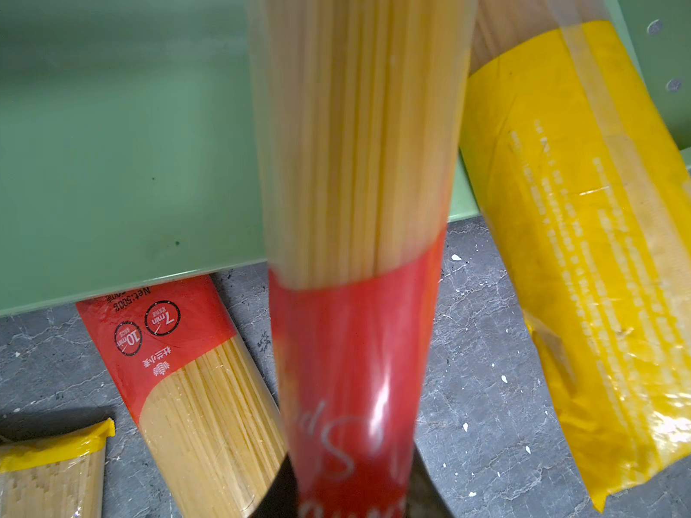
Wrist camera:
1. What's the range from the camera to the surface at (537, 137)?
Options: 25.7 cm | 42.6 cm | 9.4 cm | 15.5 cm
9.4 cm
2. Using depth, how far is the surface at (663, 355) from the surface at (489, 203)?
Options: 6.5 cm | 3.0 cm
6.5 cm
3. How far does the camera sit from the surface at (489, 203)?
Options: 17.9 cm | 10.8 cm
10.8 cm
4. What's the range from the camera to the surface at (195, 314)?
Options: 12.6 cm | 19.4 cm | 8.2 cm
19.4 cm
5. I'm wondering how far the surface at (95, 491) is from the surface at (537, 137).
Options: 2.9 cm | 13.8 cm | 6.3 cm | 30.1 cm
30.1 cm
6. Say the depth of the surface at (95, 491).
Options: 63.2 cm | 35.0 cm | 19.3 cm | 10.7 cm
19.3 cm
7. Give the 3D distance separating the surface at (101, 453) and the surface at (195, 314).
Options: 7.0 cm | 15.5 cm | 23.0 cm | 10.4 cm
10.4 cm
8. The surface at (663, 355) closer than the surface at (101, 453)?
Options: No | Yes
Yes
